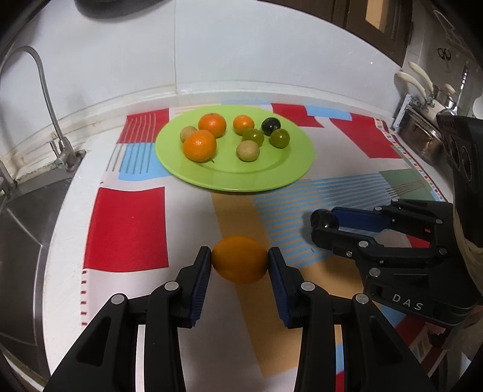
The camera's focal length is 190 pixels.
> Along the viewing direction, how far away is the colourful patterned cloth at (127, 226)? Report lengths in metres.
About 0.154 m.
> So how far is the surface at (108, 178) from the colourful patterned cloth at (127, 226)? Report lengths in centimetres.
About 7.3 cm.
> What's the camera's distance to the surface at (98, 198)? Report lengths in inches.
About 6.2 in.
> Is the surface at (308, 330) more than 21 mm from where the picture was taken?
Yes.
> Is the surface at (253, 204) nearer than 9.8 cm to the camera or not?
No.
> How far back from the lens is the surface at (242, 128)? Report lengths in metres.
About 0.248 m.
